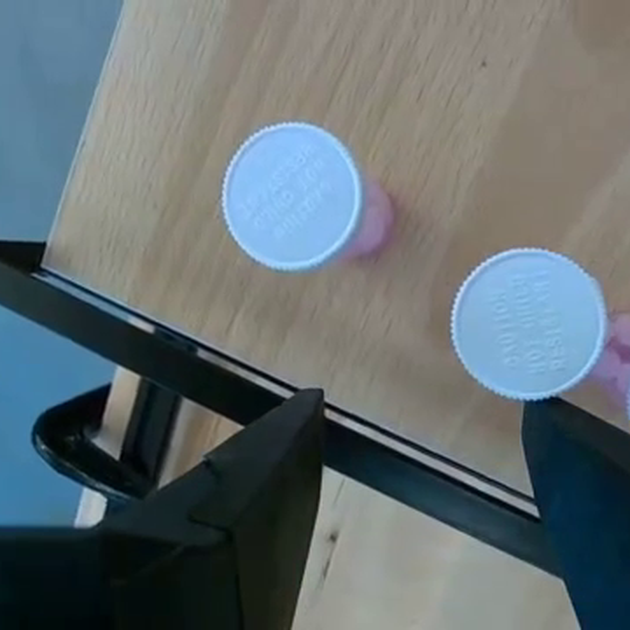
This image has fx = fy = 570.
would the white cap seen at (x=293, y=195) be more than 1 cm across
yes
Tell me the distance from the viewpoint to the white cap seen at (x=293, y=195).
Estimated at 3.9 in.
